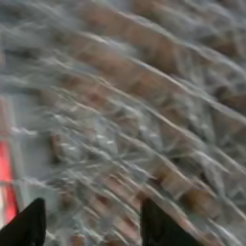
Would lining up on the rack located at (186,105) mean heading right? yes
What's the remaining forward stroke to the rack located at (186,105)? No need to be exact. 6 inches
